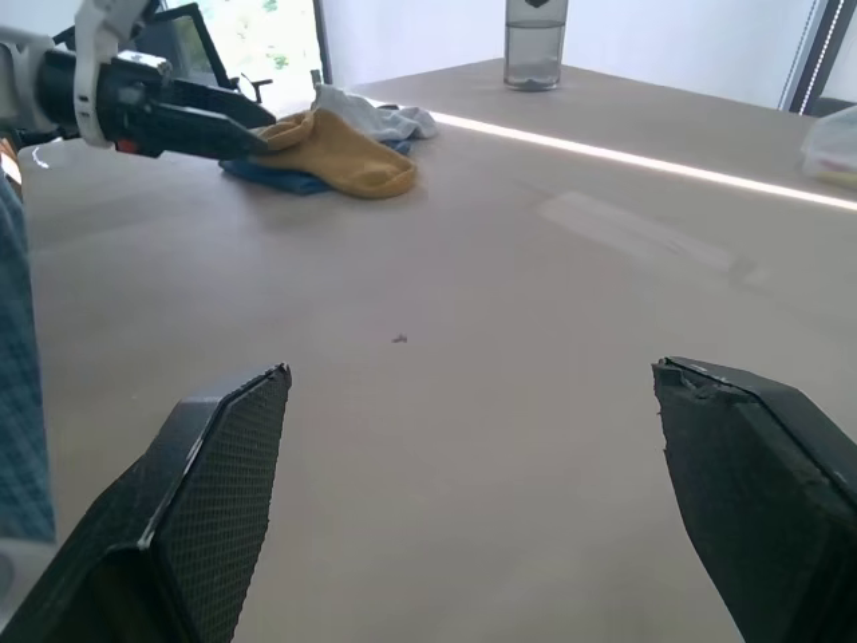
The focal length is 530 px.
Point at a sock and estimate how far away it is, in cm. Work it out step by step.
Position in the image: (335, 149)
Edges: (267, 128), (415, 180)
Size in the image = √((415 - 267)² + (180 - 128)²) = 157 px
Physical size ≈ 15.1 cm
Distance = focal length × physical size / size in the image = 530 × 15.1 / 157 = 51.0 cm
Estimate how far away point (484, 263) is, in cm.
36.3
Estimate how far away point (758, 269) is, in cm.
34.2
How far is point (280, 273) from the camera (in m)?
0.364
